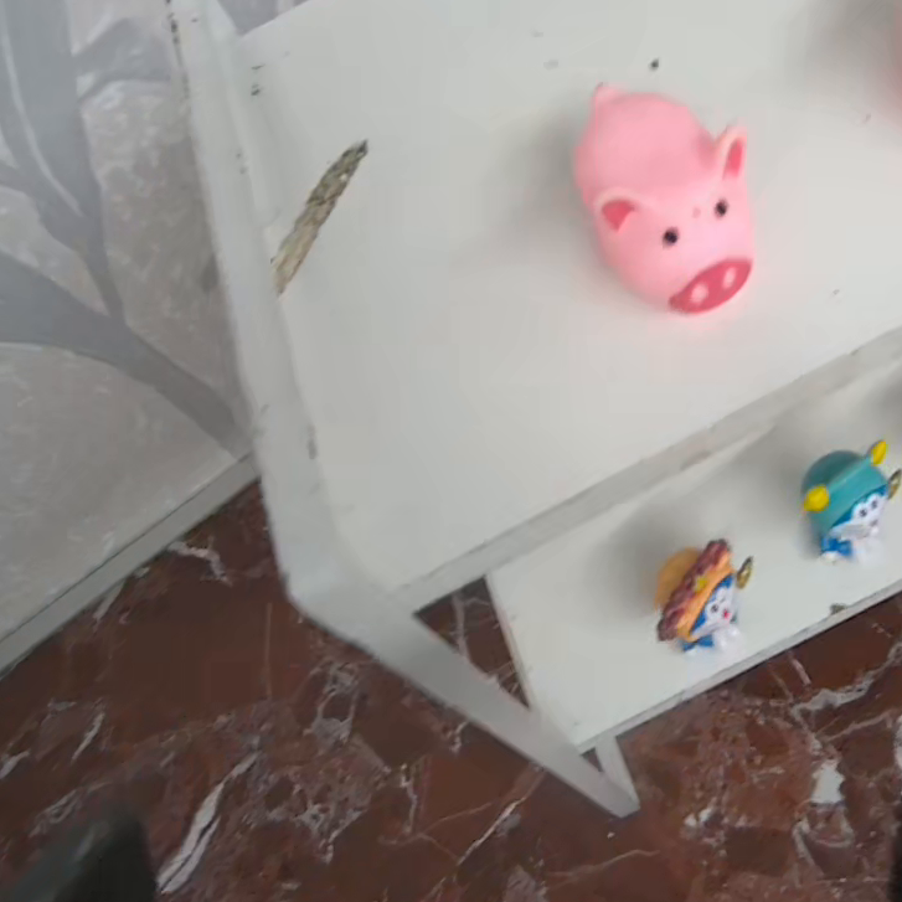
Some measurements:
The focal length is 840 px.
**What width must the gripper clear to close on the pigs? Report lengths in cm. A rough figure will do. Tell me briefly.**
The width across the pigs works out to 3 cm.

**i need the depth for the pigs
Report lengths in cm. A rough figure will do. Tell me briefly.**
In camera coordinates, the pigs has a depth of 16 cm.

